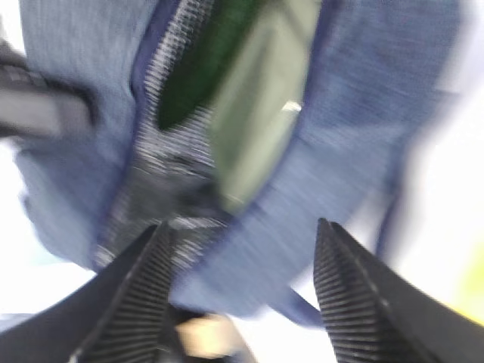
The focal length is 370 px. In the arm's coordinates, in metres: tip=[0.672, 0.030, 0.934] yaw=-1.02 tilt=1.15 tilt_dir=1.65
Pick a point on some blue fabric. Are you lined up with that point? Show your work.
Blue fabric: at (355, 149)
Spot straight below the gripper: (477, 218)
Offset right in the image ≈ -0.016 m
Offset up in the image ≈ 0.033 m
Image right, in the arm's axes = (cos(yaw), sin(yaw)) = (cos(-1.02), sin(-1.02)) = (0.523, -0.852)
Image up, in the arm's axes = (-sin(yaw), cos(yaw)) = (0.852, 0.523)
Move = offset right · image right + offset up · image up = -0.016 · (0.523, -0.852) + 0.033 · (0.852, 0.523) = (0.020, 0.031) m
New position = tip + move = (0.672, 0.030) + (0.020, 0.031) = (0.692, 0.061) m
Length of the move = √(0.020² + 0.031²) = 0.037 m
Lined up (within 0.02 m)? 0.037 ≥ 0.02, so no
